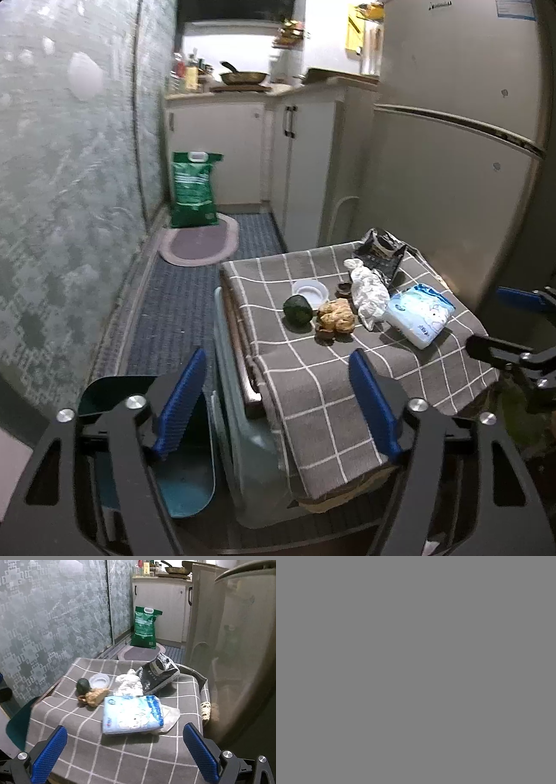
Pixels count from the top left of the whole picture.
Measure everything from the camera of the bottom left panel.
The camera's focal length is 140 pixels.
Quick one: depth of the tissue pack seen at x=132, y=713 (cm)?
About 17.2 centimeters
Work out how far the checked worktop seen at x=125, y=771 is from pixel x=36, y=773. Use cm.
About 12.0 centimeters
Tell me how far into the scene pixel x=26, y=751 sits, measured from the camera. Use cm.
About 15.1 centimeters
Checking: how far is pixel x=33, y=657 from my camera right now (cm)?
About 51.9 centimeters
